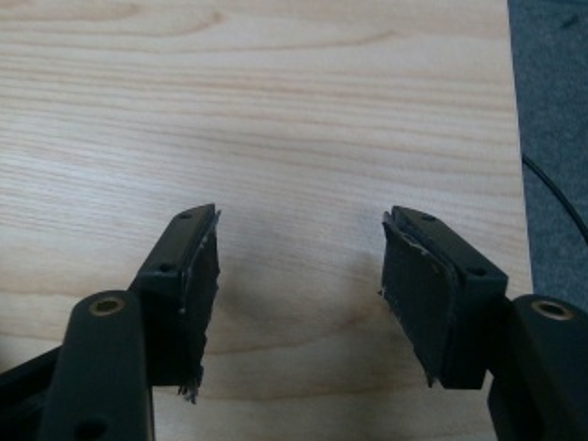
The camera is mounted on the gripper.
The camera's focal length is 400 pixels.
The camera is separated from point x=214, y=85 by 136 mm.
Point x=173, y=407 has a depth from the camera of 97 mm.
The estimated depth of point x=113, y=39 from the camera is 143 mm.
The range from the camera to point x=585, y=184 is 804 mm.
From the lens, point x=65, y=228 is about 114 mm away.
Measured point to point, point x=173, y=407 and point x=65, y=228 are 61 mm apart.
Point x=390, y=274 sits 100 mm from the camera.
